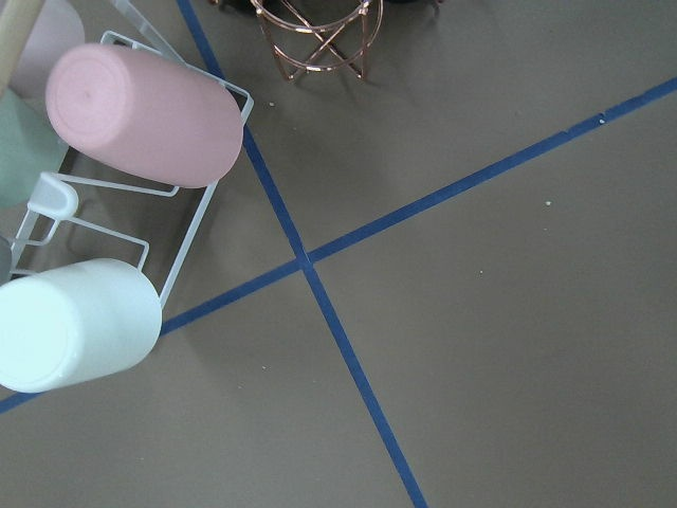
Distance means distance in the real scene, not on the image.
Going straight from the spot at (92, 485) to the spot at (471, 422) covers 316 mm.
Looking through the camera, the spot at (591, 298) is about 389 mm away.
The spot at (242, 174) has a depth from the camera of 405 mm.
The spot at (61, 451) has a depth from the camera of 409 mm.
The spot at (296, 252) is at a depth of 402 mm.
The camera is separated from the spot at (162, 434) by 405 mm.
